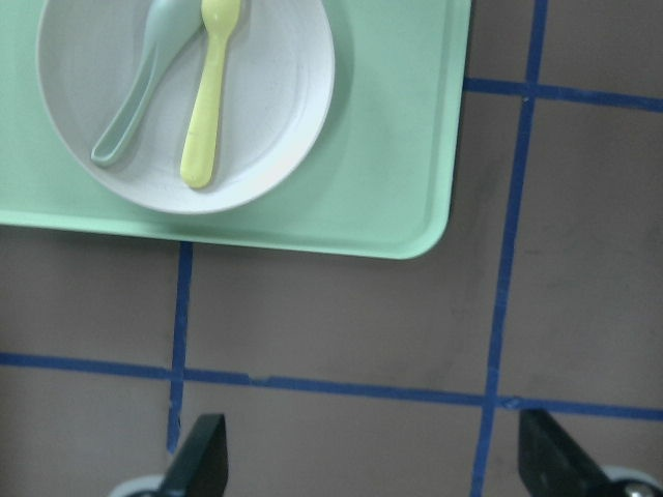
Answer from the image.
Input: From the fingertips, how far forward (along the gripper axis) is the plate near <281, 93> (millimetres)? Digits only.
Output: 204
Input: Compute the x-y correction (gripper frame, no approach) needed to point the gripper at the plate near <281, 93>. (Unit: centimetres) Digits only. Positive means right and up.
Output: (-5.2, 15.1)
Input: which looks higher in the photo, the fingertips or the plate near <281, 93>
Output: the plate near <281, 93>
